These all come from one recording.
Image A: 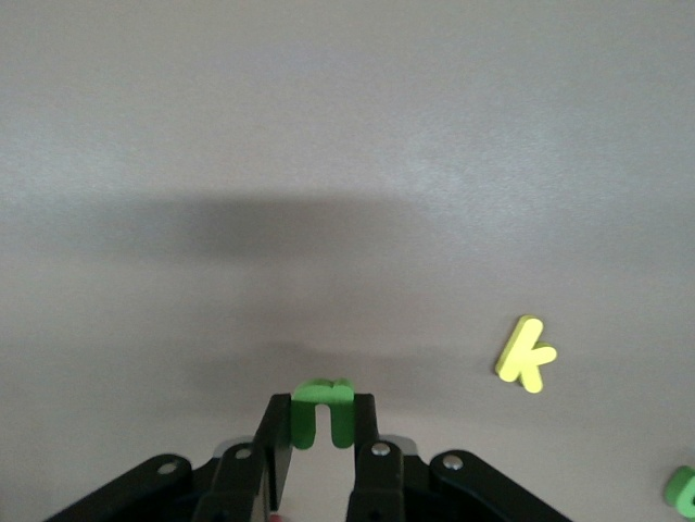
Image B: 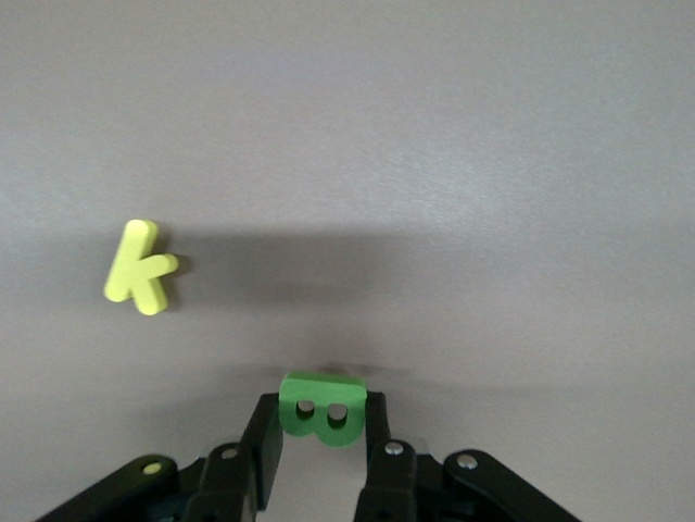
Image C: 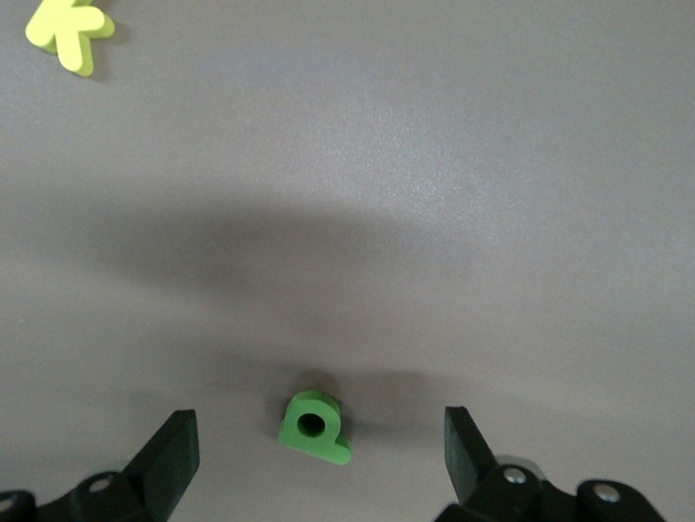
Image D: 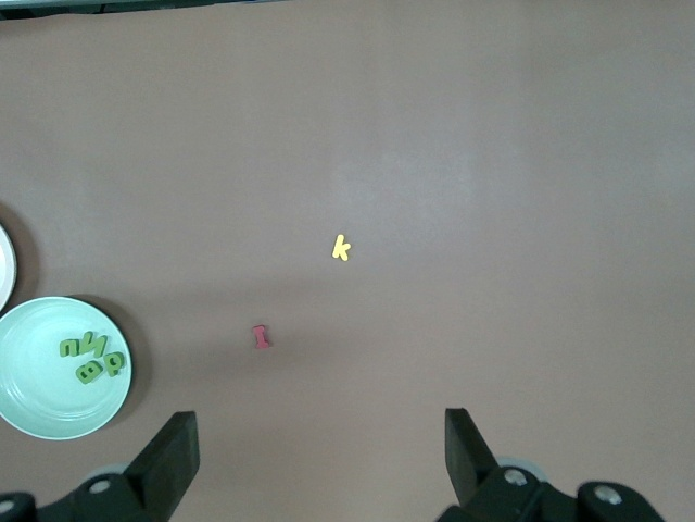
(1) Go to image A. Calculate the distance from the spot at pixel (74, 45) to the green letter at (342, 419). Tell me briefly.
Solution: Straight line: 20.7 cm.
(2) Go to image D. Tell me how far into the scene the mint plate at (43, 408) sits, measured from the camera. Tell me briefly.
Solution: 59.1 cm or so.
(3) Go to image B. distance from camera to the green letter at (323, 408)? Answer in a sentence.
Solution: It's about 14.7 cm away.
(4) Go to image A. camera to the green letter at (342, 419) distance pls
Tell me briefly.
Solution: About 14.8 cm from the camera.
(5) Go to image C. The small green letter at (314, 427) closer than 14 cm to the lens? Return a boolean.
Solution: False
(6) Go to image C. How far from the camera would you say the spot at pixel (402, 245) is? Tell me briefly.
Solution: Looks like 17.2 cm.
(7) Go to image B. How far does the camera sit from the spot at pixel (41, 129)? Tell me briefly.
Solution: Maybe 16.2 cm.
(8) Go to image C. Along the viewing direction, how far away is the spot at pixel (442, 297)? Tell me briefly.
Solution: Depth: 17.5 cm.
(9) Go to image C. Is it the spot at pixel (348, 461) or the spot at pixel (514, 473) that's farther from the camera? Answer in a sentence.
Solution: I'd go with the spot at pixel (348, 461).
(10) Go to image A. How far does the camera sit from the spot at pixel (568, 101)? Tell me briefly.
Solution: Somewhere near 18.8 cm.
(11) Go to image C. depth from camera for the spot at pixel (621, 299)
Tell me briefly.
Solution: Estimated at 17.8 cm.
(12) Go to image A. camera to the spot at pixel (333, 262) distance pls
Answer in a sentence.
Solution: It's about 20.4 cm away.
